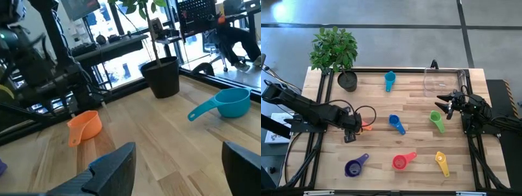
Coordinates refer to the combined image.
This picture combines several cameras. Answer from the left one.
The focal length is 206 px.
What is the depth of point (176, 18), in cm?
243.8
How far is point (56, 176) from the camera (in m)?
0.419
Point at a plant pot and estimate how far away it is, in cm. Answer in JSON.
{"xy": [163, 76], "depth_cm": 59.4}
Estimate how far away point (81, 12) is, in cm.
124.5
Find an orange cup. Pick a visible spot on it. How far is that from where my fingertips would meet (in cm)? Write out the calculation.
Where the fingertips would meet: pixel (181, 150), depth ~ 10.9 cm
Orange cup: pixel (85, 125), depth ~ 50.3 cm
Forward = object depth - fingertip depth = 50.3 - 10.9 = 39.4 cm
Right of the fingertips ~ -19.9 cm
Down from the fingertips ~ 0.8 cm
Distance = sqrt(forward**2 + right**2 + down**2) = sqrt(39.4**2 + (-19.9)**2 + 0.8**2) = 44.1 cm
